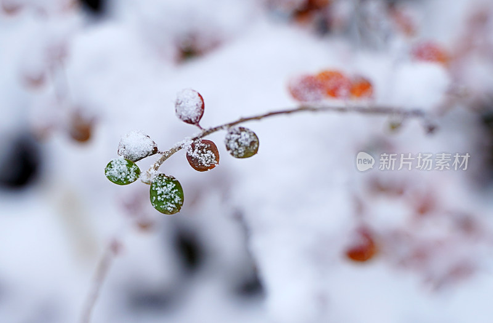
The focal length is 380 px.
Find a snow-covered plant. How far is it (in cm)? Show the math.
Location: (206, 148)
Edge pixels: (105, 173), (423, 111)
Span in pixels = √((423 − 105)² + (173 − 111)²) = 324 px
Physical span ≈ 12.0 cm
Distance = focal length × physical span ÷ span in pixels = 380 × 12.0 ÷ 324 = 14.1 cm
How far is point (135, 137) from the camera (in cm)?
13.9
